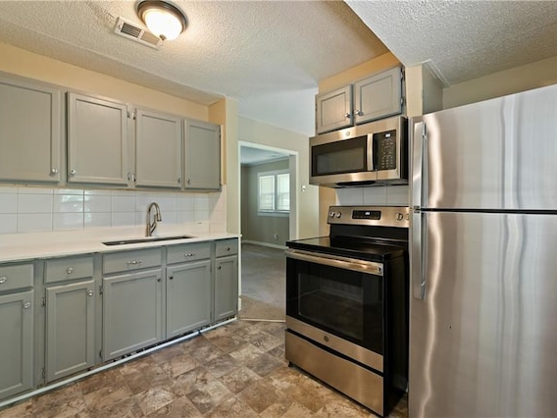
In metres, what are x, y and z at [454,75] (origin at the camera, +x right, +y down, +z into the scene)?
(1.30, -0.99, 2.06)

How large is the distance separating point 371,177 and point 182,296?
1.91 m

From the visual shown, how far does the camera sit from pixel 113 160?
241 cm

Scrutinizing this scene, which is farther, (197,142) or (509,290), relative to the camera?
(197,142)

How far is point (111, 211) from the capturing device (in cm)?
265

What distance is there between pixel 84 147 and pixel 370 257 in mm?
2321

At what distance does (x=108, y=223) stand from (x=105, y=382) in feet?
4.37

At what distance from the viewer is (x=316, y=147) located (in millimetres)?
2267

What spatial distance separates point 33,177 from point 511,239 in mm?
2889

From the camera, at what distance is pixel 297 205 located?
208 inches

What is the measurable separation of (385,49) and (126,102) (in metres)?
2.24

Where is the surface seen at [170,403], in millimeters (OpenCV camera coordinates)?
(-669, 1203, 1723)

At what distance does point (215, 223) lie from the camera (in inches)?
130

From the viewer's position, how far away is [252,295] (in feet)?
12.0

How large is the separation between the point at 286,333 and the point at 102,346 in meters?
1.36

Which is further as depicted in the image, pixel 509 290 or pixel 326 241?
pixel 326 241

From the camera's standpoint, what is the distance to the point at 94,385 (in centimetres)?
189

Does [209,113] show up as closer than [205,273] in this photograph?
No

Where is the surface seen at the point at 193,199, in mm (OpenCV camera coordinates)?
(-994, -108, 3267)

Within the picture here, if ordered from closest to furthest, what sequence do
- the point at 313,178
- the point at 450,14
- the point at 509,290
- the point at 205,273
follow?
the point at 509,290, the point at 450,14, the point at 313,178, the point at 205,273

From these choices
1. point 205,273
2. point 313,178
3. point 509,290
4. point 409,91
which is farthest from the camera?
point 205,273

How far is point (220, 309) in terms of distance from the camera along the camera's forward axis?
2.78 meters

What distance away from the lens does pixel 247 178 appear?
28.3 feet
